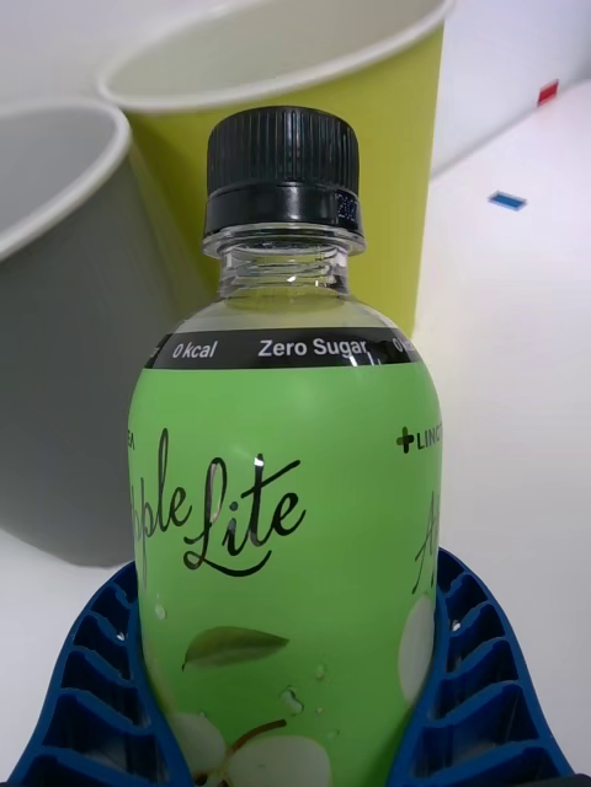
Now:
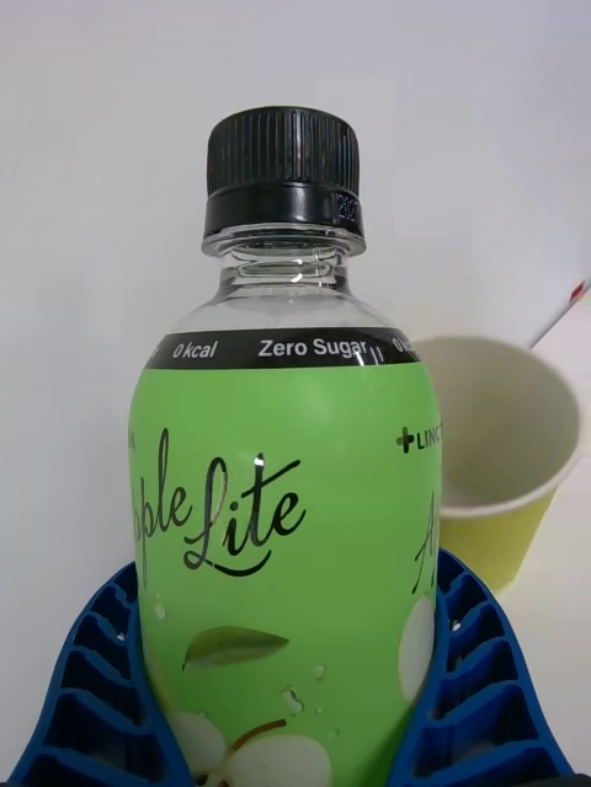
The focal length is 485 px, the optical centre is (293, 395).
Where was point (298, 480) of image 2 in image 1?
moved
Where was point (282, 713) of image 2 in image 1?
moved
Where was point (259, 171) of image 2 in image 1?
moved
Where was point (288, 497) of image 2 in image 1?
moved
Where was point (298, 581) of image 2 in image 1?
moved
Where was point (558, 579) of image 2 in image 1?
[460, 360]
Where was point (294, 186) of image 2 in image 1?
moved
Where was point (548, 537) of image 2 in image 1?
[460, 320]
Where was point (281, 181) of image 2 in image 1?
moved
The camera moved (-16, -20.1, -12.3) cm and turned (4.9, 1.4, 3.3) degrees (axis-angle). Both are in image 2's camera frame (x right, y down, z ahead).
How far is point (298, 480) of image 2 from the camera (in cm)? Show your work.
Same point in image 1: it moved, so can't triangulate
Estimated depth ~ 7.5 cm
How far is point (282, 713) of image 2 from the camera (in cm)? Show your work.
Same point in image 1: it moved, so can't triangulate
Estimated depth ~ 7.9 cm
